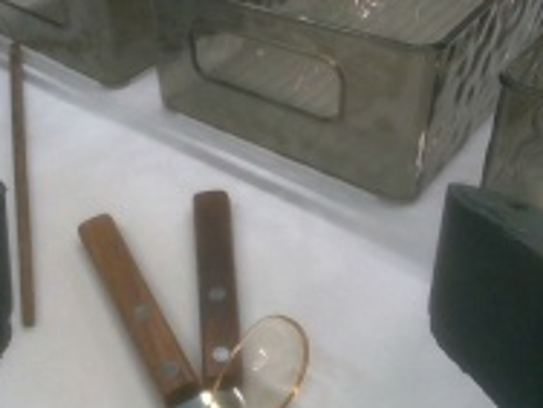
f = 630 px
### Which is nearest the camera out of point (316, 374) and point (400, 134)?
Point (316, 374)

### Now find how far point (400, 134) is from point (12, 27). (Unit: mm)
280 mm

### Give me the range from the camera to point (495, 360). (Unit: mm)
92 mm

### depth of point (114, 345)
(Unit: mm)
228 mm

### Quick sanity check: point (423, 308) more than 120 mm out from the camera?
Yes

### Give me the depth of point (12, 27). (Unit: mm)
401 mm

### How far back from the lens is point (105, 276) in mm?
245 mm

